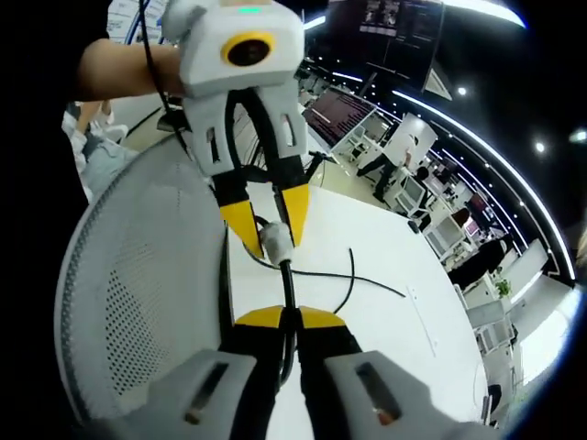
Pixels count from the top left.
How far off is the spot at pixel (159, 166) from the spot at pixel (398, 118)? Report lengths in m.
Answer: ~6.68 m
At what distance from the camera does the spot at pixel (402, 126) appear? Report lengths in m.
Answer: ~4.74 m
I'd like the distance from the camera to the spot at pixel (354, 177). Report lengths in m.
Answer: ~4.02 m
